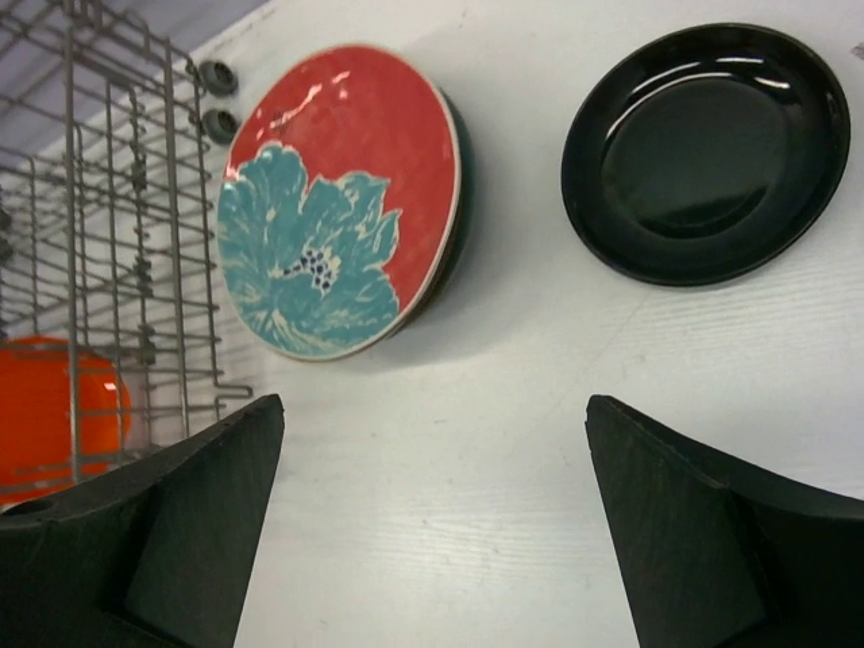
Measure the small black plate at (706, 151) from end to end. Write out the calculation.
Real size: about 14.4 cm
Opposite edges: (637, 51), (773, 256)
Apparent size = sqrt((773 - 637)^2 + (256 - 51)^2) = 246 px
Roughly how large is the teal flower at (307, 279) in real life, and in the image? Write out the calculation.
Real size: about 12.6 cm
Opposite edges: (307, 357), (309, 185)
Apparent size = sqrt((309 - 307)^2 + (357 - 185)^2) = 172 px
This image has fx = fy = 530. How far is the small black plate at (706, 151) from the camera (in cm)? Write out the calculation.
Depth = focal length * real size / apparent size = 530 * 14.4 / 246 = 31.0 cm
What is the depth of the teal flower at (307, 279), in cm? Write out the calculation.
Depth = focal length * real size / apparent size = 530 * 12.6 / 172 = 38.8 cm
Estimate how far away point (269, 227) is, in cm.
40.2
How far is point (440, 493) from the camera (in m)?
0.393
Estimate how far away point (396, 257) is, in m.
0.338
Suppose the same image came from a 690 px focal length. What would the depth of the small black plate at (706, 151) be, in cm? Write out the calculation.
Depth = focal length * real size / apparent size = 690 * 14.4 / 246 = 40.4 cm
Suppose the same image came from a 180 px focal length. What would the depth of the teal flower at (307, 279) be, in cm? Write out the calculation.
Depth = focal length * real size / apparent size = 180 * 12.6 / 172 = 13.2 cm
